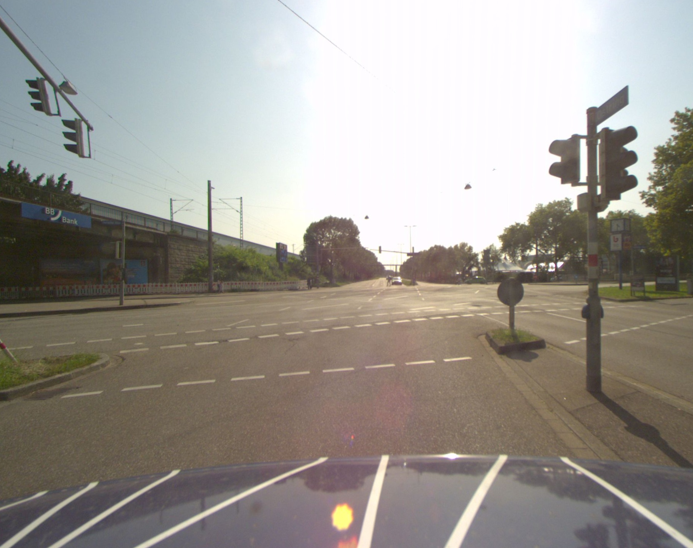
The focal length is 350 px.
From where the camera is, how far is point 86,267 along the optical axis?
3453cm

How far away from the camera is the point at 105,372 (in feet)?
22.9

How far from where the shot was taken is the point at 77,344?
31.9 ft

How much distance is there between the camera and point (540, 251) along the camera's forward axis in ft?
232

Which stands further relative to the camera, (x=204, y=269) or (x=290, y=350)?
(x=204, y=269)

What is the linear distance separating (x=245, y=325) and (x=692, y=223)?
36.2 m

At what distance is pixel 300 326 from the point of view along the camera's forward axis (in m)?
11.7

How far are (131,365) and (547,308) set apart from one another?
15.1 metres

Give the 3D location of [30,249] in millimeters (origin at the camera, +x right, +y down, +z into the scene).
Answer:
(-26342, -2026, 32847)

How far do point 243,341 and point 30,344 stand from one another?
5.44 m

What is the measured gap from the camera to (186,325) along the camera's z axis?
12742mm

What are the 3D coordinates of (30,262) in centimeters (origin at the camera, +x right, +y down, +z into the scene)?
(-2632, -87, 3285)

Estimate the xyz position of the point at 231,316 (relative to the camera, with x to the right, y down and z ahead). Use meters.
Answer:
(-4.67, 1.77, 15.13)

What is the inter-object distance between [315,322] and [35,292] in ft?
106

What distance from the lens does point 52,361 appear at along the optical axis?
7931 millimetres

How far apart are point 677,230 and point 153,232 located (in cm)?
4858

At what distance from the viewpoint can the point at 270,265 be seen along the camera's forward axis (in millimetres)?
50194

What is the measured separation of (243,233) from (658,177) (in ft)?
173

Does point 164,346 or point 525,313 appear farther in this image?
point 525,313

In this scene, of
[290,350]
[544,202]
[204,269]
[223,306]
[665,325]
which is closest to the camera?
[290,350]

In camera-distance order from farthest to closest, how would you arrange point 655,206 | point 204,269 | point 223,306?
point 204,269, point 655,206, point 223,306

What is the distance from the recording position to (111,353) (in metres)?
8.48
